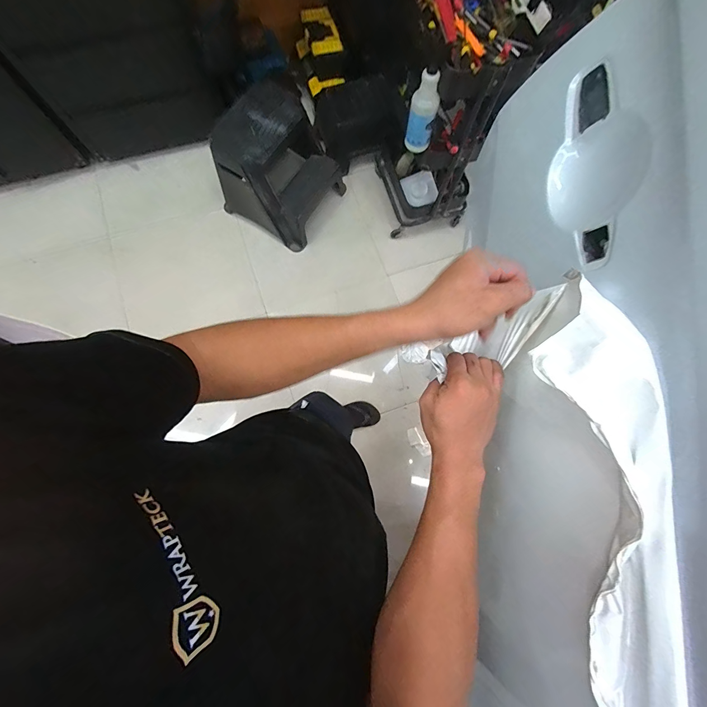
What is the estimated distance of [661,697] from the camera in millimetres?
261

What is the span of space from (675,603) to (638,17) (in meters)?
0.581

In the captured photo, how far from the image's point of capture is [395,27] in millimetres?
1348

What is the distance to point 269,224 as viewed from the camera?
1.623 metres

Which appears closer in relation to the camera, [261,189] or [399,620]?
[399,620]

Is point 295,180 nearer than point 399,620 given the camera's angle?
No

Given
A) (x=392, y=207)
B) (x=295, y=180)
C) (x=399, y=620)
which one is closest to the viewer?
(x=399, y=620)

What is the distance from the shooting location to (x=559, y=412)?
667 millimetres

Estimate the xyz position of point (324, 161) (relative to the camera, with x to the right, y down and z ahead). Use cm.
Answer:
(-13.7, -89.6, 156.3)

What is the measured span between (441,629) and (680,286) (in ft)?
1.205

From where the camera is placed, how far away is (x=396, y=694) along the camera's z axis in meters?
0.260

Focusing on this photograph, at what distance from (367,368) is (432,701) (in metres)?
1.325

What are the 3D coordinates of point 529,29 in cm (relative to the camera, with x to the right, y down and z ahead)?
(54.9, -101.0, 104.6)

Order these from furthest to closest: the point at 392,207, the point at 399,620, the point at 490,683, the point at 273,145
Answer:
the point at 392,207 → the point at 273,145 → the point at 490,683 → the point at 399,620

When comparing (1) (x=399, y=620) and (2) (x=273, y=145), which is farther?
(2) (x=273, y=145)

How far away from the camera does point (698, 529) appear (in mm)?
266

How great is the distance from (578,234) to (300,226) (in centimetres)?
138.2

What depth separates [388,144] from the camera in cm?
169.3

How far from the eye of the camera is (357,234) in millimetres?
1678

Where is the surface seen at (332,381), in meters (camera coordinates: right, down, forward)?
(-0.094, 0.124, 1.507)

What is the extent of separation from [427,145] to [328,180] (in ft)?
1.812

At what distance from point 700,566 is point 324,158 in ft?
5.717

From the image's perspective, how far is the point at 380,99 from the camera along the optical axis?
1560 millimetres
